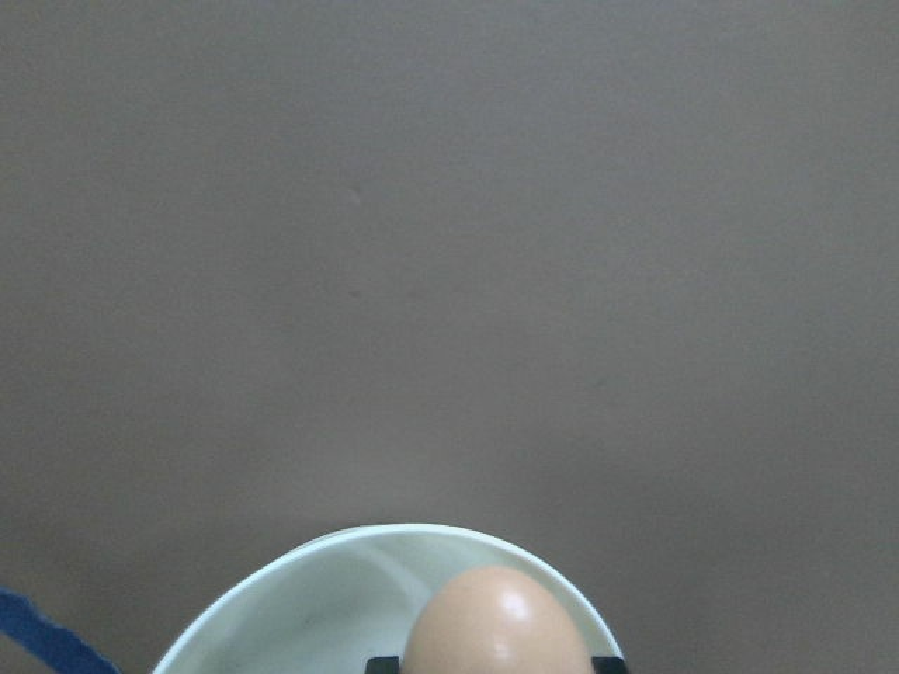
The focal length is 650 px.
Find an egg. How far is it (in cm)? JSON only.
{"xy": [492, 621], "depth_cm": 15.5}
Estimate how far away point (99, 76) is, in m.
0.174
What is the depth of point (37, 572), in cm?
16.9
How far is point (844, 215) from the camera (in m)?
0.230
